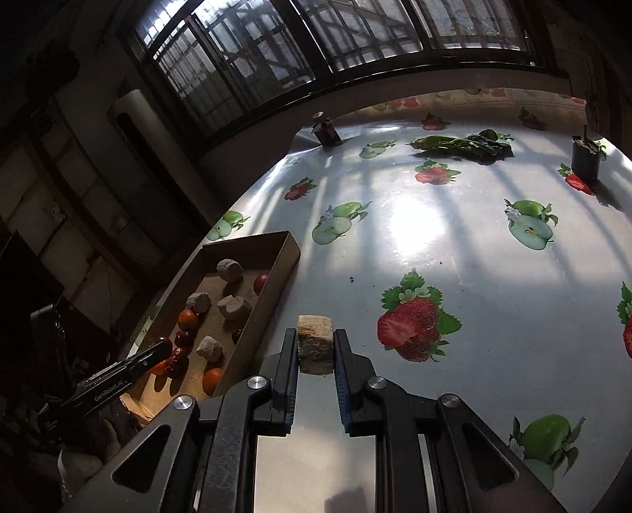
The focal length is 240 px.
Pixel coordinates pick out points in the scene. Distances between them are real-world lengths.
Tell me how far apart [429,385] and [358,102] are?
51.14 inches

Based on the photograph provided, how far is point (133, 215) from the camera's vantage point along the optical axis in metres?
1.51

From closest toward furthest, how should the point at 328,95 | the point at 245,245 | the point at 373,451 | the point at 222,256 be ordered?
the point at 373,451 → the point at 245,245 → the point at 222,256 → the point at 328,95

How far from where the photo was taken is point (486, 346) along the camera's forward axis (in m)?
0.15

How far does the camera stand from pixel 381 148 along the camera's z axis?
45.4 cm

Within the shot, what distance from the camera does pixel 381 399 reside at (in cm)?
6.8

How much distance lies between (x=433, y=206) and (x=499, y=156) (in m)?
0.19

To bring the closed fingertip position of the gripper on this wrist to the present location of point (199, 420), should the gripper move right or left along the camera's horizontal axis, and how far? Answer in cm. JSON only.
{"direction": "left", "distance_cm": 3.6}

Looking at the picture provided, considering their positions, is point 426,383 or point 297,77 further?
point 297,77

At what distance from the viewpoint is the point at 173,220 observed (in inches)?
69.36

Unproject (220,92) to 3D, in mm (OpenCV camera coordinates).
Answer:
(-685, -1341, 1346)

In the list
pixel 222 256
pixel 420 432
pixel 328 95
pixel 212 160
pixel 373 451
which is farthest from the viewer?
pixel 212 160

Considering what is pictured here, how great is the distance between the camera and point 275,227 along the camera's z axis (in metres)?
0.41

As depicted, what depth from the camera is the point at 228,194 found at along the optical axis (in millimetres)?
1954

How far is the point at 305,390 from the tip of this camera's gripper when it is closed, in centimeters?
9.3

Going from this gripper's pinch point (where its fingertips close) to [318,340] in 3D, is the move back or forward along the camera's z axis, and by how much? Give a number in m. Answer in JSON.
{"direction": "back", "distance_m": 0.024}

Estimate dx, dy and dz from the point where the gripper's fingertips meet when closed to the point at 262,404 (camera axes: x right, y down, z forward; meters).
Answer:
(-0.017, 0.007, -0.060)

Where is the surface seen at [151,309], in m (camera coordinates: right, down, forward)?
(-1.113, 0.254, 1.398)

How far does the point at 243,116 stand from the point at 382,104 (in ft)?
4.37

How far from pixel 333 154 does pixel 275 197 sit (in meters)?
0.18

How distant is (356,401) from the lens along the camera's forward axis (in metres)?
0.07

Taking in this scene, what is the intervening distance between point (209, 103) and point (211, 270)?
1.81m

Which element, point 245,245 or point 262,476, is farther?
point 245,245

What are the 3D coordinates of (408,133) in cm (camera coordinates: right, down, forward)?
(22.1, -32.0, 46.1)

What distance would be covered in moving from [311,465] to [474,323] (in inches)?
6.84

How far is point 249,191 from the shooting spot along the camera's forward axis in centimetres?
53.5
